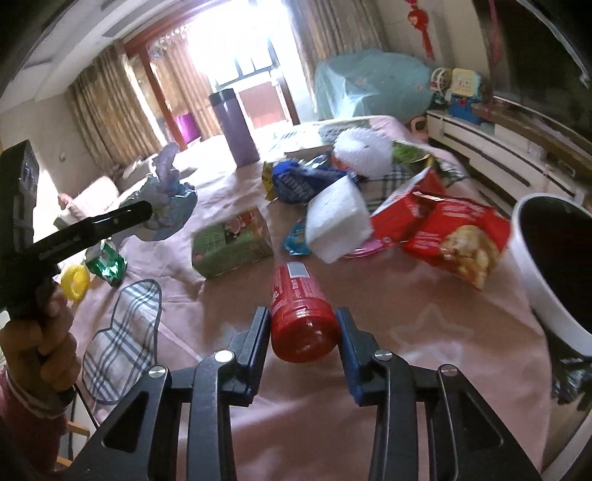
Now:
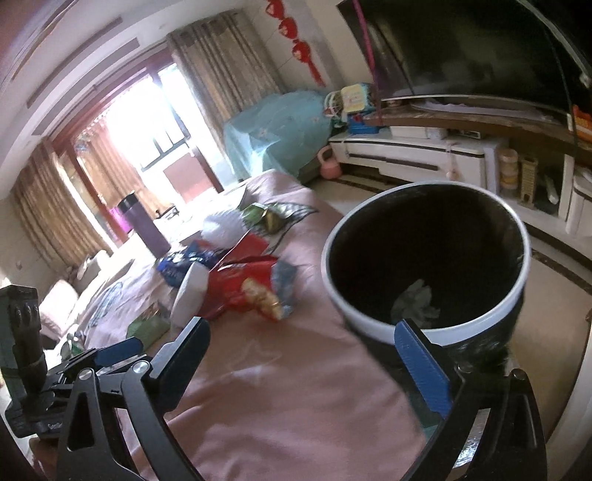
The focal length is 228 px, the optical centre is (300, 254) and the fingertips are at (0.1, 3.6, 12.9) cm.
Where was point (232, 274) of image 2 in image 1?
[449, 212]
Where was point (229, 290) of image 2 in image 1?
[428, 230]
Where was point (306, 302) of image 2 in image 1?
[498, 275]
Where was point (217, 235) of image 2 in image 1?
[361, 157]
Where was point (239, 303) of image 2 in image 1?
[428, 251]
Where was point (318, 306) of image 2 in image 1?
[510, 283]
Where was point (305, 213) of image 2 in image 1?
[461, 175]
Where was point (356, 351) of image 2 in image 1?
[543, 344]
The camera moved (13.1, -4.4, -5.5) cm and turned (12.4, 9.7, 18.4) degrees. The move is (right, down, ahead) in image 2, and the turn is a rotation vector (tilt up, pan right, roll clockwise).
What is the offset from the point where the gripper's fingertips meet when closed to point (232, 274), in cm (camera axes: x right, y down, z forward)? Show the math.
In image 1: (449, 212)
Lens distortion: too large to triangulate
Depth by eye ≈ 19.7 cm
Right of the camera ≈ -6.1 cm
Down from the camera ≈ 1.8 cm
Offset = (right, down, depth) - fingertips = (-6.1, 1.8, 19.7) - (0.1, 3.6, 12.9) = (-6.2, -1.8, 6.8) cm
Would closing now pinch that exact spot? no
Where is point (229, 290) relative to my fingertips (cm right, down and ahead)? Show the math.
In image 1: (428, 230)
Lens distortion: too large to triangulate
Depth by eye ≈ 21.4 cm
Right of the camera ≈ -7.0 cm
Down from the camera ≈ 3.5 cm
Offset = (right, down, depth) - fingertips = (-7.0, 3.5, 21.4) - (0.1, 3.6, 12.9) = (-7.1, -0.1, 8.5) cm
Would closing now pinch that exact spot? no
